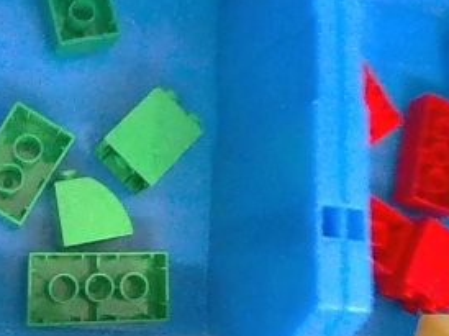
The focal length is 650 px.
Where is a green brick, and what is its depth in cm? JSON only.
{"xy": [72, 287], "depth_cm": 29.0}
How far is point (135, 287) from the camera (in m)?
0.300
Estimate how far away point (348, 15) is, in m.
0.260
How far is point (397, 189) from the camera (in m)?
0.367
